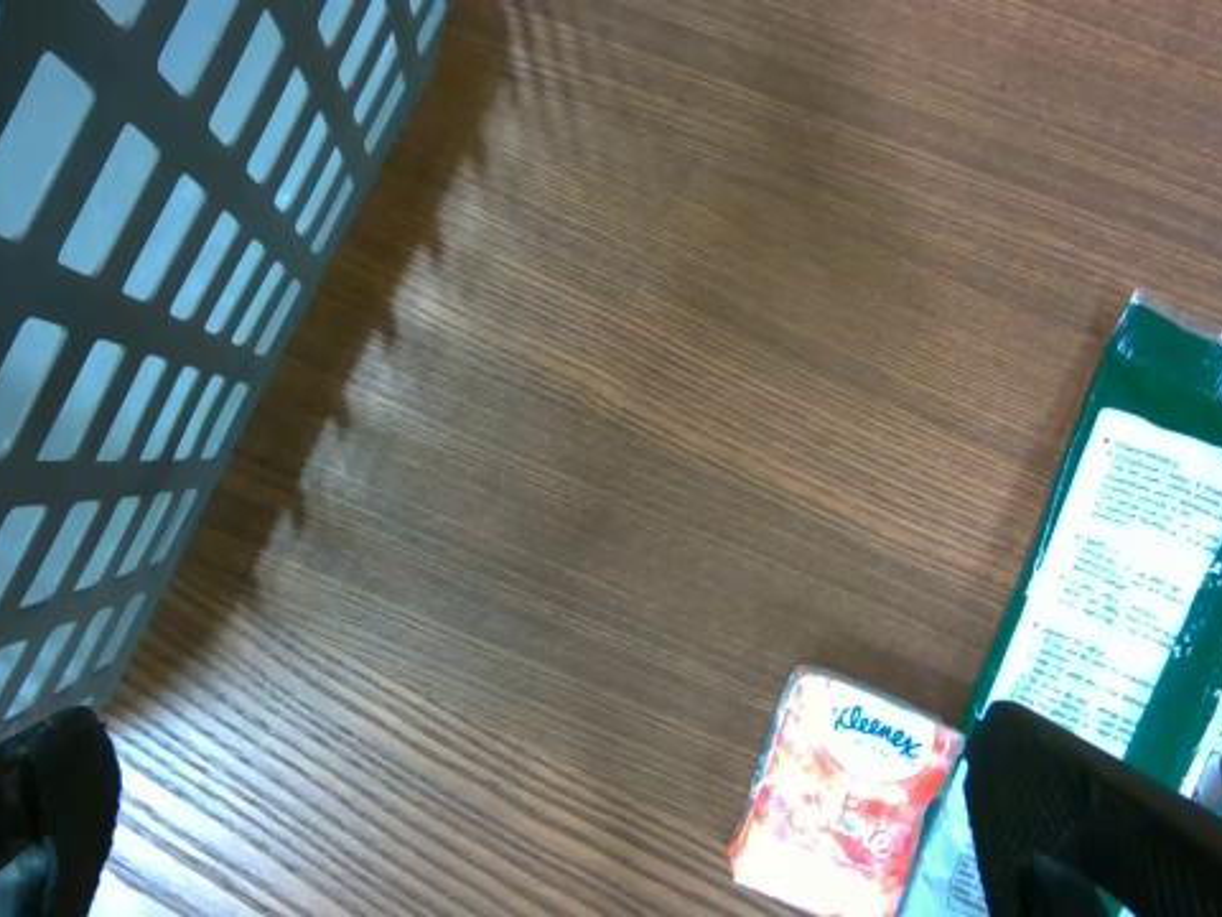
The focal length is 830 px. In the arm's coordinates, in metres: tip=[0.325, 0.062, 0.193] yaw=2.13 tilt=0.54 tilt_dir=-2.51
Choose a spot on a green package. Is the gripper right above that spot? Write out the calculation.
Green package: at (1210, 480)
Spot straight below the gripper: (569, 599)
Offset right in the image ≈ 0.218 m
Offset up in the image ≈ 0.043 m
Image right, in the arm's axes = (cos(yaw), sin(yaw)) = (cos(2.13), sin(2.13)) = (-0.531, 0.848)
Image up, in the arm's axes = (-sin(yaw), cos(yaw)) = (-0.848, -0.531)
Move = offset right × image right + offset up × image up = 0.218 × (-0.531, 0.848) + 0.043 × (-0.848, -0.531) = (-0.152, 0.162) m
New position = tip + move = (0.325, 0.062) + (-0.152, 0.162) = (0.173, 0.224) m
Length of the move = √((-0.152)² + 0.162²) = 0.222 m
Lined up (within 0.02 m)? 0.222 ≥ 0.02, so no
